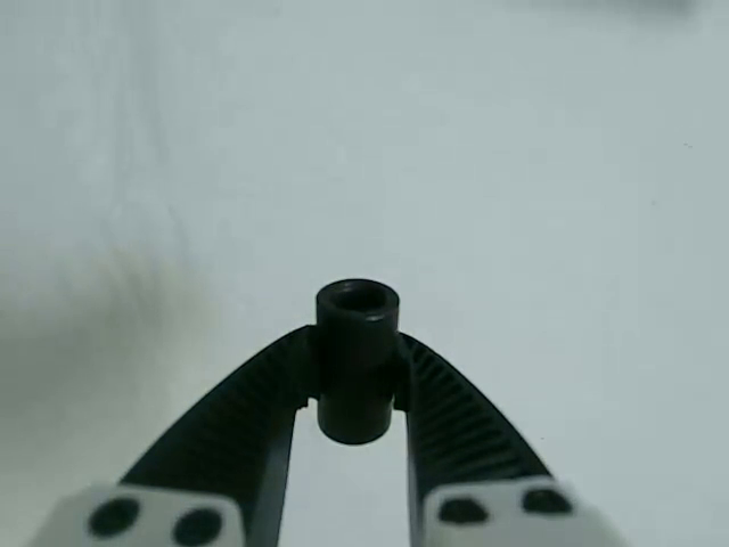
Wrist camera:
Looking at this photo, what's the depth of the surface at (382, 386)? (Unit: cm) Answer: Depth: 12.8 cm.
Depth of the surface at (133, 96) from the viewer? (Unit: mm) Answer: Looks like 195 mm.
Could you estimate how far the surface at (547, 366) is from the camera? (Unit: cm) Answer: It's 22.9 cm away.
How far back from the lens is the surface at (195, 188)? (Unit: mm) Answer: Estimated at 196 mm.
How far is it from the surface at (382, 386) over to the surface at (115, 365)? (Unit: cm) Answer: Close to 10.5 cm.
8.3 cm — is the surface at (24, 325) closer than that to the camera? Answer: No.
